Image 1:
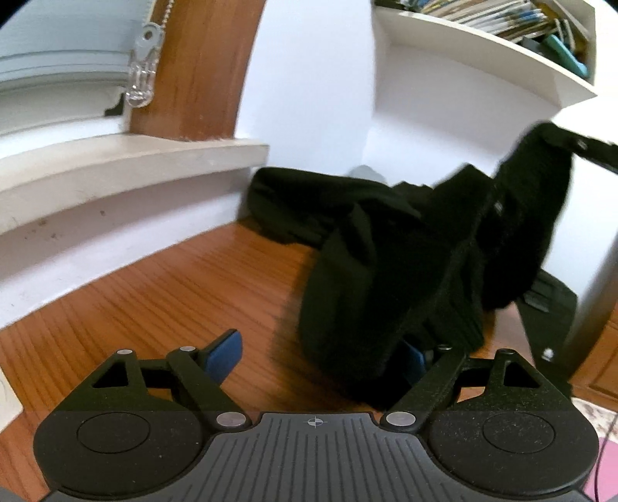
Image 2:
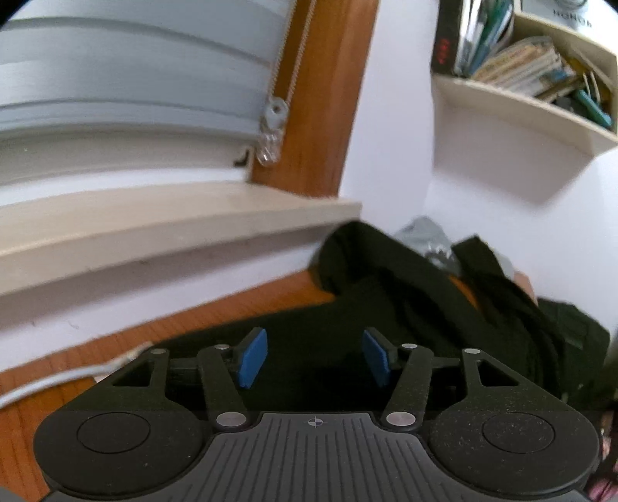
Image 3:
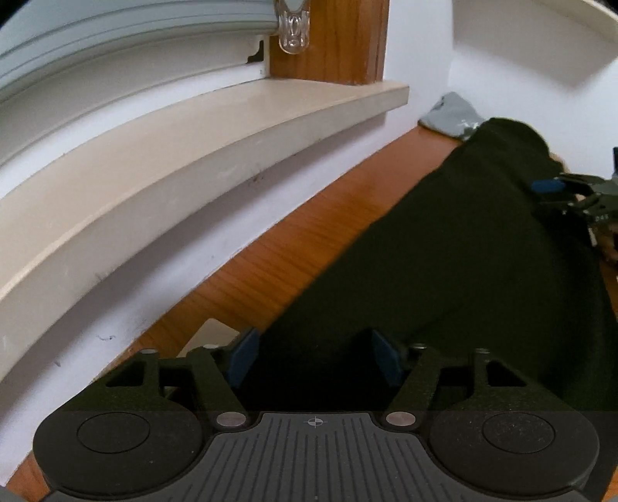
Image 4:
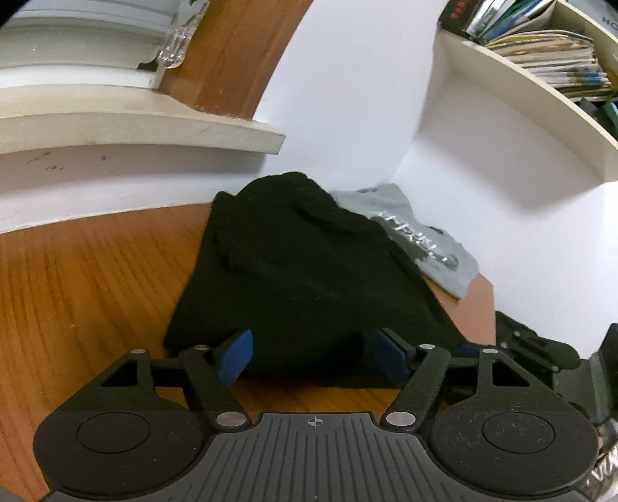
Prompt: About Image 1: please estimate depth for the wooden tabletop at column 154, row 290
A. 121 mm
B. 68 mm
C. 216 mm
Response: C

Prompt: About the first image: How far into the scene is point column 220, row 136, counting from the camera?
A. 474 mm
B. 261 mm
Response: B

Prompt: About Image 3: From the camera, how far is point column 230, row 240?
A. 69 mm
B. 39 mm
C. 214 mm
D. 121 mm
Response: C

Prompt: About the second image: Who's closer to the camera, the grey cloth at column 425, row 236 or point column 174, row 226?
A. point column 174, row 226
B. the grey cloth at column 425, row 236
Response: A

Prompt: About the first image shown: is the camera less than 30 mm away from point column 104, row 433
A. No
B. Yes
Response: A

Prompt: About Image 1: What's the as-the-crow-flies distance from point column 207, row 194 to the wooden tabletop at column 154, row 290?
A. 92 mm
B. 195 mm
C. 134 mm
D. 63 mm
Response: C

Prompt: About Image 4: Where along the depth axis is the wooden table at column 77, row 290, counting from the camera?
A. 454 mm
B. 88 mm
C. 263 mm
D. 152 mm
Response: D

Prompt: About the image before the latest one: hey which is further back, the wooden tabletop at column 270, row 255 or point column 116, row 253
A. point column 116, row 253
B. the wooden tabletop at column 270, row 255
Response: B

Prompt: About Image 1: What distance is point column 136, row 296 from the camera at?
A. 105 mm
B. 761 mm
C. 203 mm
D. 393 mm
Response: C

